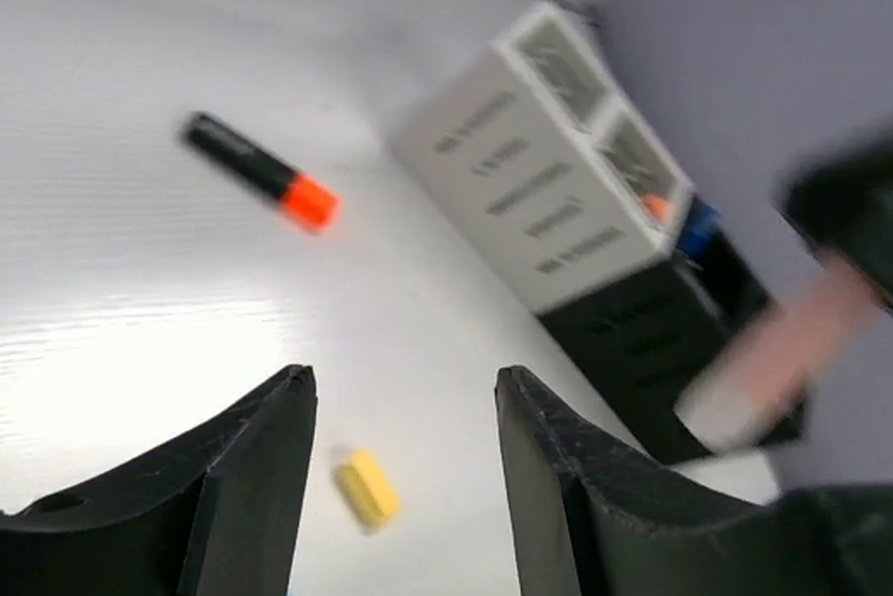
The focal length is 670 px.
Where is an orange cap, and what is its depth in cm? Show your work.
Position in the image: (310, 203)
Edges: (289, 186), (330, 219)
Size in the image = sqrt((330 - 289)**2 + (219 - 186)**2) = 53 px
Actual size ~ 3.4 cm
Depth = focal length * actual size / size in the image = 670 * 3.4 / 53 = 43.0 cm
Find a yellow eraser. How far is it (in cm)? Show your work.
Position in the image: (369, 489)
Edges: (348, 458), (387, 522)
Size in the image = sqrt((387 - 348)**2 + (522 - 458)**2) = 75 px
Actual size ~ 4.4 cm
Depth = focal length * actual size / size in the image = 670 * 4.4 / 75 = 39.3 cm
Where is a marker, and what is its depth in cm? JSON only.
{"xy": [776, 361], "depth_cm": 17.2}
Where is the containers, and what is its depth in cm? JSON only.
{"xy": [538, 183], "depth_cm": 48.0}
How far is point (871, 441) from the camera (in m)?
0.702
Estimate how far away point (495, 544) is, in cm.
44.8
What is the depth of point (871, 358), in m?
0.696
